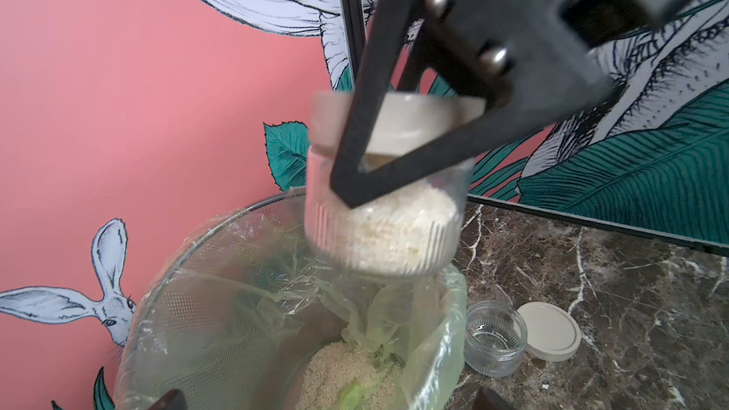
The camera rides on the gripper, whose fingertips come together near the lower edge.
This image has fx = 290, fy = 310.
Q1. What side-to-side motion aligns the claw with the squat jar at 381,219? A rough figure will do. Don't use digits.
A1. Two centimetres to the right.

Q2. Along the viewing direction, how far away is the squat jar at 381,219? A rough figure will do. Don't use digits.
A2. Twelve centimetres.

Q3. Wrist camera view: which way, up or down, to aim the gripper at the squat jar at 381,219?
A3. Up.

